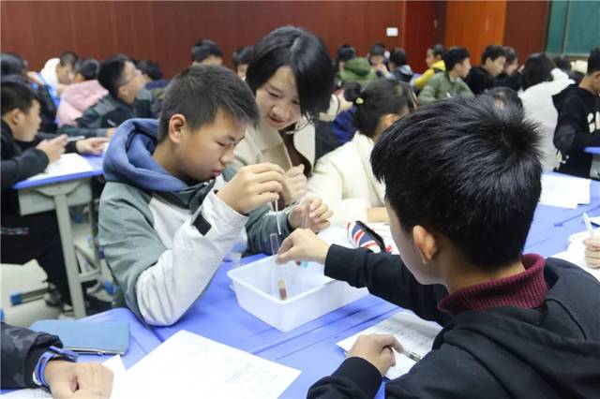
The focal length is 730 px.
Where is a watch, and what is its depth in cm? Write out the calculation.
Position in the image: (51, 357)
Edges: (33, 379), (66, 349)
Span in pixels = sqrt((66 - 33)^2 + (379 - 349)^2) = 45 px
Actual span ≈ 8.4 cm
Distance from the camera = focal length * actual span / span in pixels = 730 * 8.4 / 45 = 136.3 cm
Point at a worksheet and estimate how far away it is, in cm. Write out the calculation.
Position in the image: (405, 335)
Edges: (337, 345), (441, 330)
Span in pixels = sqrt((441 - 337)^2 + (345 - 330)^2) = 105 px
Actual span ≈ 21.0 cm
Distance from the camera = focal length * actual span / span in pixels = 730 * 21.0 / 105 = 146.0 cm
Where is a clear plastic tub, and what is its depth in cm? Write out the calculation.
Position in the image: (298, 292)
Edges: (234, 287), (366, 294)
Span in pixels = sqrt((366 - 234)^2 + (294 - 287)^2) = 132 px
Actual span ≈ 28.5 cm
Distance from the camera = focal length * actual span / span in pixels = 730 * 28.5 / 132 = 157.6 cm
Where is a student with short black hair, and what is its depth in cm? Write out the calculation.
Position in the image: (188, 195)
Edges: (145, 320), (230, 71)
Span in pixels = sqrt((230 - 145)^2 + (320 - 71)^2) = 263 px
Actual span ≈ 61.8 cm
Distance from the camera = focal length * actual span / span in pixels = 730 * 61.8 / 263 = 171.5 cm
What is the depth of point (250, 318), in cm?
156.7
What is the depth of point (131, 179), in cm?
170.7
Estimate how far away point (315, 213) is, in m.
1.804
